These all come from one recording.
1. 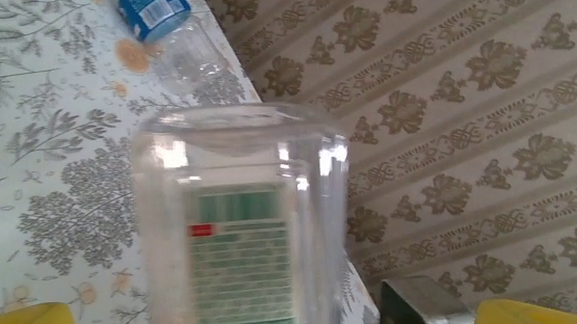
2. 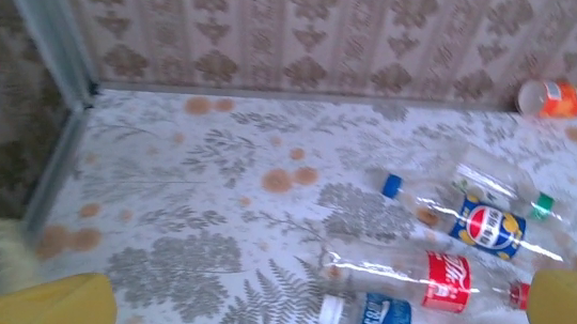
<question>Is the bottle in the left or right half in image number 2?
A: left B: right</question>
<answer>B</answer>
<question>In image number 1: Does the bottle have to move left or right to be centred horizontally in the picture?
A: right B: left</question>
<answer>A</answer>
